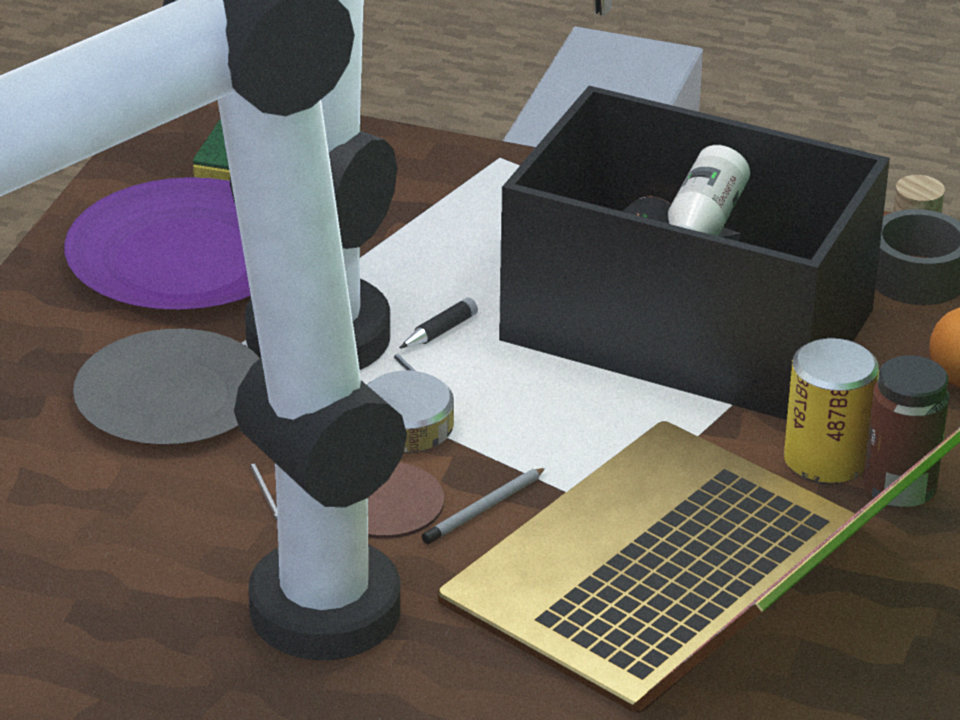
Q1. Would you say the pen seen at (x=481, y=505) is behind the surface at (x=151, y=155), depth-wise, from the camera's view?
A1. no

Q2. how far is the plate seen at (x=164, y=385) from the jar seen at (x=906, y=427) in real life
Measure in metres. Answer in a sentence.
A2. The 3D distance between the jar seen at (x=906, y=427) and the plate seen at (x=164, y=385) comes to 0.67 metres.

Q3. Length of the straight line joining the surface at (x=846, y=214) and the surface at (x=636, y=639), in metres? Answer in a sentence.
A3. The surface at (x=846, y=214) and the surface at (x=636, y=639) are 0.47 metres apart.

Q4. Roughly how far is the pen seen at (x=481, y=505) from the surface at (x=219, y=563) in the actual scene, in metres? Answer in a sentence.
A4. The direct distance between the pen seen at (x=481, y=505) and the surface at (x=219, y=563) works out to 0.23 metres.

